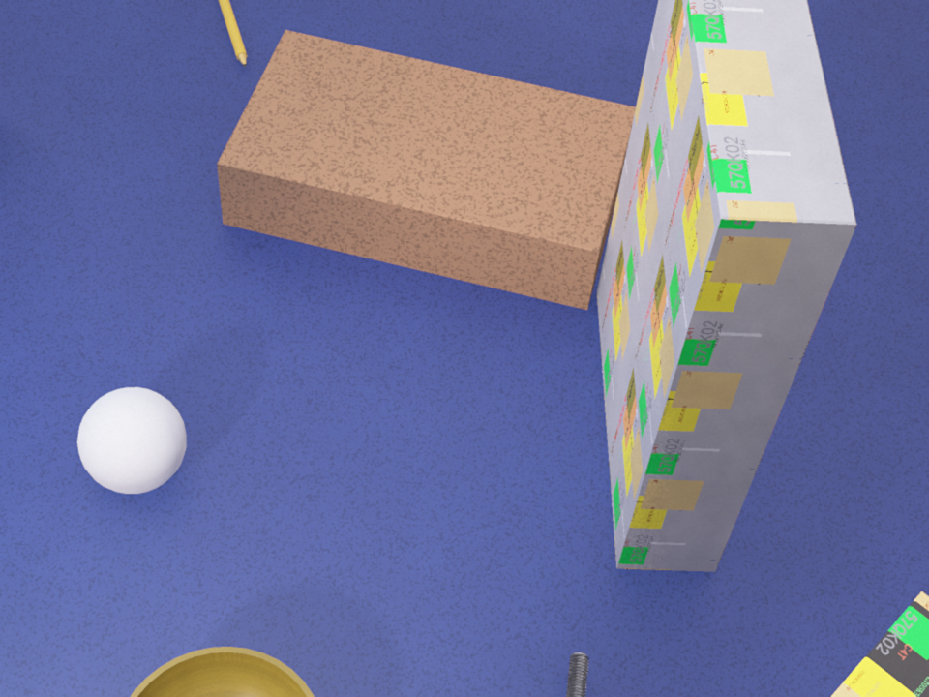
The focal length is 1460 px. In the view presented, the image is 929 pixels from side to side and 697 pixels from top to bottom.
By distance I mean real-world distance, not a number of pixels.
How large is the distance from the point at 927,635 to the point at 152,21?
743 mm

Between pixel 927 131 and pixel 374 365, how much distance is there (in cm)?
43.4

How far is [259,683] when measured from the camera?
71.2cm

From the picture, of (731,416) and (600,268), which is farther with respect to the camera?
(600,268)

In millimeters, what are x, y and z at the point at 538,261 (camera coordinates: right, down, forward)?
(44, -52, 869)

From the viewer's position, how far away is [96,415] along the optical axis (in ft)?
2.497

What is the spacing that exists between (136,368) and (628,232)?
293mm

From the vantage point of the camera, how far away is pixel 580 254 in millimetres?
855

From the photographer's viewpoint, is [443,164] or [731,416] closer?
[731,416]

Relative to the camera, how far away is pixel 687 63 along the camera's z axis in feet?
2.107

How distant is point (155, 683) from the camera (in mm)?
695

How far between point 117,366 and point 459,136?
248mm

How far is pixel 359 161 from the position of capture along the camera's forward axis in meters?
0.881

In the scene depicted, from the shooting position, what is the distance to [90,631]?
743 millimetres

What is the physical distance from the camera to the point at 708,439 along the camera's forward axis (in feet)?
2.250

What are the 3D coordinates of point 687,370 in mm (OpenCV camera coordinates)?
(98, 10, 642)

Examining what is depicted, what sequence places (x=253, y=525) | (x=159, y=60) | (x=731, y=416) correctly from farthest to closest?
(x=159, y=60), (x=253, y=525), (x=731, y=416)
